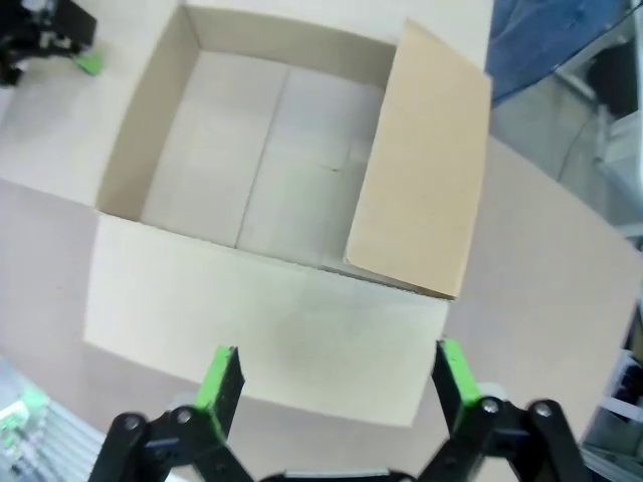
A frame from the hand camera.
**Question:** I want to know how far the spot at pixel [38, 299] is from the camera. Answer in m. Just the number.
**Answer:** 0.387

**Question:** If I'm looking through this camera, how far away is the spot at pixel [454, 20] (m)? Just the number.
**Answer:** 0.327

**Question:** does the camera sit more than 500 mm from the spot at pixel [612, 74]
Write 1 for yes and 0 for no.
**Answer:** 1

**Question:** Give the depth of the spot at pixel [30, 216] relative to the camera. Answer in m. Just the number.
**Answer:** 0.391

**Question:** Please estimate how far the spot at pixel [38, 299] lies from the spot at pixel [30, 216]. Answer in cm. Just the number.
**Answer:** 11.7

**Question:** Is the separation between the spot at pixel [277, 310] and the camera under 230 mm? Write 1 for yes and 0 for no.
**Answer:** 0

